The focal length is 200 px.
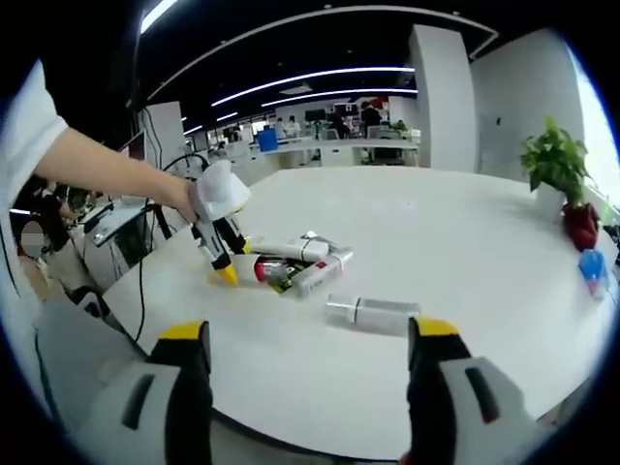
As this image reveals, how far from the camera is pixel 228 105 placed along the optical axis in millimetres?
4688

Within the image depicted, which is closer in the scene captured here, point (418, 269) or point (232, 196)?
point (232, 196)

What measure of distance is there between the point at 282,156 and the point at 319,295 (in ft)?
9.95

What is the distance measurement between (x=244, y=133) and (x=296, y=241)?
5.51 meters

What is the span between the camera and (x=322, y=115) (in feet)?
15.05

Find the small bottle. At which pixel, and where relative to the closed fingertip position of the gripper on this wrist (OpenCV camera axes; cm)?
[373,313], offset (6.7, 4.4, 9.6)

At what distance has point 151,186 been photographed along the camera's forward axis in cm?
22.6

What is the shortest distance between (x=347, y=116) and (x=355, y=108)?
0.977ft

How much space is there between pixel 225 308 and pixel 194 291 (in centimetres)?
9.4

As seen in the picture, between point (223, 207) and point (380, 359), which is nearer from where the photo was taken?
point (380, 359)

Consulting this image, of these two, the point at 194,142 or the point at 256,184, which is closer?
the point at 256,184

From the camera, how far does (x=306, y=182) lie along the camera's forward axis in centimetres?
88.4

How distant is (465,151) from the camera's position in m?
1.92

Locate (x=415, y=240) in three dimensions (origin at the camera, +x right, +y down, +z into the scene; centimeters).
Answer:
(22.3, 1.9, 38.6)

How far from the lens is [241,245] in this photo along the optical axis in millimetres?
357

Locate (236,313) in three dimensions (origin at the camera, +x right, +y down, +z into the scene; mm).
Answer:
(-109, 125, 278)

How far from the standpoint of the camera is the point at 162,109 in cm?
310.5

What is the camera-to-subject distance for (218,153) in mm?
3233

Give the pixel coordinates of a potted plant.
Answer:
[560, 165]
